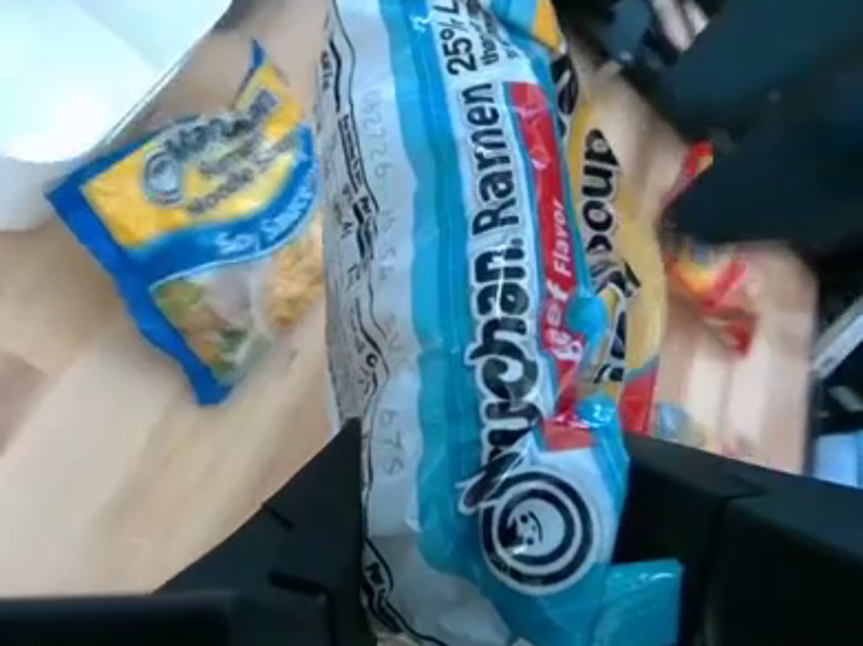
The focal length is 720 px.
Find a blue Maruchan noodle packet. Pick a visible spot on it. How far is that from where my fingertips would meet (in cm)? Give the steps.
Where the fingertips would meet: at (467, 457), depth ≈ 11.0 cm
Blue Maruchan noodle packet: at (186, 210), depth ≈ 29.7 cm
Forward = object depth - fingertip depth = 29.7 - 11.0 = 18.7 cm
Right of the fingertips ≈ -9.9 cm
Down from the fingertips ≈ -7.0 cm
Distance = √(forward² + right² + down²) = √(18.7² + (-9.9)² + (-7.0)²) = 22.3 cm
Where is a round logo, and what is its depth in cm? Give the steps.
Position in the image: (539, 532)
Edge pixels: (540, 472), (540, 594)
Span in the image = 594 - 472 = 122 px
Physical span ≈ 1.2 cm
Depth = focal length × physical span / span in the image = 720 × 1.2 / 122 = 7.1 cm
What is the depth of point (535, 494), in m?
0.071
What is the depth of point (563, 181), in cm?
8.5
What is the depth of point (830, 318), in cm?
70.2
